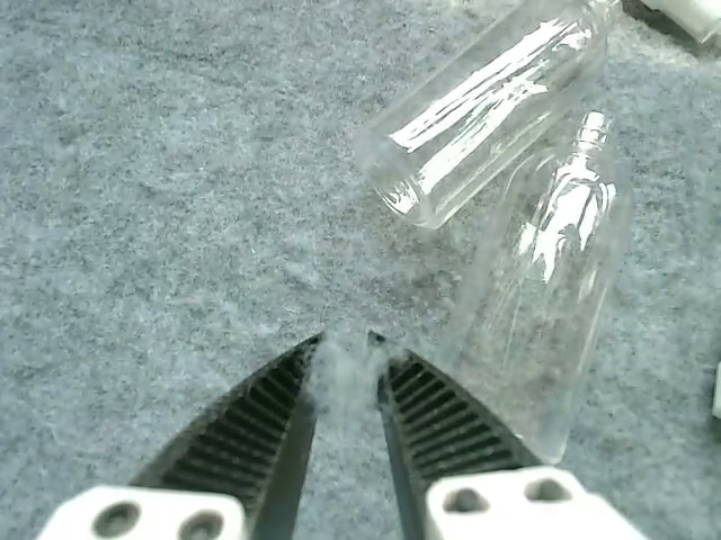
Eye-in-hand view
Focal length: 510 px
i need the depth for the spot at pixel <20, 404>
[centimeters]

17.1

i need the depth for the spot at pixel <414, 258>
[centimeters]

18.5

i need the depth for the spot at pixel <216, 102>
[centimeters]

20.6

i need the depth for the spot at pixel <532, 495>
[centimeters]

7.6

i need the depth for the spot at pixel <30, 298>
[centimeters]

18.2

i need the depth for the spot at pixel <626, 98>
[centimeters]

20.5

